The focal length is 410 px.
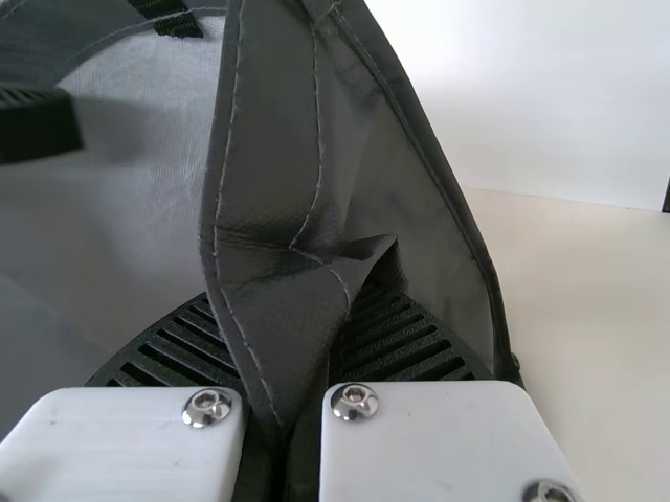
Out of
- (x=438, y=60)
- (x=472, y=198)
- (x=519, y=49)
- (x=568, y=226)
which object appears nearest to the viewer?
(x=519, y=49)

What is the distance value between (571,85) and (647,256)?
0.578ft

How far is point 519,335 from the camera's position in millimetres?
386

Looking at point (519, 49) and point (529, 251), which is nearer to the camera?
point (519, 49)

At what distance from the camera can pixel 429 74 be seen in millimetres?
384

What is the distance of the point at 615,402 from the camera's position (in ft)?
1.074

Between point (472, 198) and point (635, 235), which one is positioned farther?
point (472, 198)

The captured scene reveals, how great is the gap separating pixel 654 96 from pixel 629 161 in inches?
2.80

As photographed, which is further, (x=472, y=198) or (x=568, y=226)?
(x=472, y=198)

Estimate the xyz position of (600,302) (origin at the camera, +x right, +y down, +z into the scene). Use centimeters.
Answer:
(24.1, 4.8, 37.1)

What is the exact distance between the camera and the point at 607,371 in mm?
340

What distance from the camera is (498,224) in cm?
45.8

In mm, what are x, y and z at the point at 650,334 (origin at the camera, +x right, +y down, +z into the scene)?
(264, 70, 341)

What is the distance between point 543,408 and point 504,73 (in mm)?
286

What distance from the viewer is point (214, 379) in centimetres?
7.7

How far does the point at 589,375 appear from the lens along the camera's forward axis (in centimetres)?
34.4

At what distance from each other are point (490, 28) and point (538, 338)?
269 millimetres

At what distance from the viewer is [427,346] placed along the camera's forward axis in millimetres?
85

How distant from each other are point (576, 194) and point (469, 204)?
112 millimetres

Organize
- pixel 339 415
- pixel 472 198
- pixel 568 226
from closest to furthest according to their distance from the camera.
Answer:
pixel 339 415 → pixel 568 226 → pixel 472 198

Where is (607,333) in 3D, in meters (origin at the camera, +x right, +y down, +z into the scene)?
(0.237, 0.072, 0.355)

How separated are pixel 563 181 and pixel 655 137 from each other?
0.095 meters

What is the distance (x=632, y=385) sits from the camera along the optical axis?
0.328m
